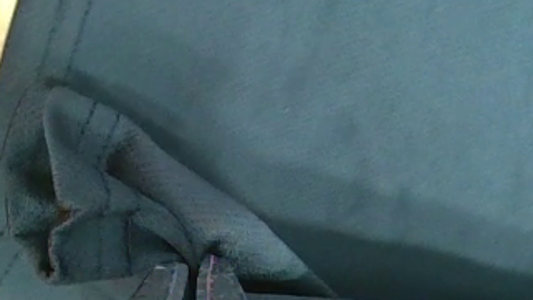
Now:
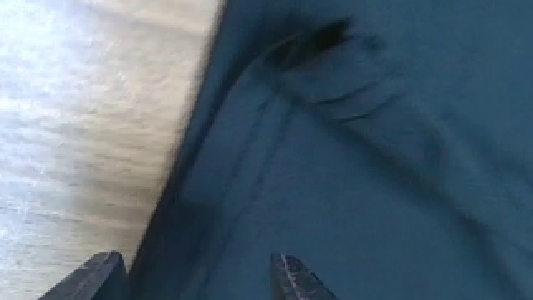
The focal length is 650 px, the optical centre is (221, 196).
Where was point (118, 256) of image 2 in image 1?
on the gripper
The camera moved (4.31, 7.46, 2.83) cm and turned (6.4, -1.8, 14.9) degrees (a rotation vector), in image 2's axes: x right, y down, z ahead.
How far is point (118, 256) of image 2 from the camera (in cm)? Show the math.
In image 1: it moves with the camera, so can't triangulate
Depth ≈ 14.4 cm
